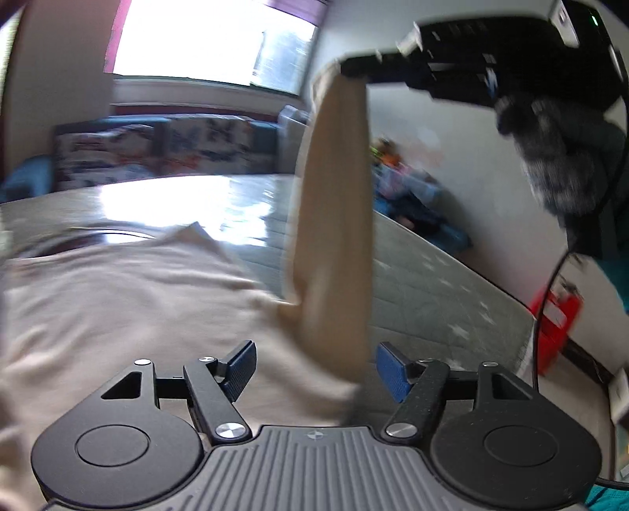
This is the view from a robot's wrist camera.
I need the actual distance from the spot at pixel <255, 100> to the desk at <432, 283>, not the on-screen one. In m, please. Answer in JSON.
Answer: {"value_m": 2.83}
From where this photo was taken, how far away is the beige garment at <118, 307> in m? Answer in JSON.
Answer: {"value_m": 0.23}
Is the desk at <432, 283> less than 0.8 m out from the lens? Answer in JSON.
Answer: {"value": true}
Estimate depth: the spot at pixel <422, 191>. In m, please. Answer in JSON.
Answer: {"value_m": 1.92}
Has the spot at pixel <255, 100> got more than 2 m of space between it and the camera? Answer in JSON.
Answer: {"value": true}
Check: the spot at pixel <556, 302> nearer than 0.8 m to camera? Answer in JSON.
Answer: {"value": false}
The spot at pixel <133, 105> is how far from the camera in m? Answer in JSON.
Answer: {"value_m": 1.56}
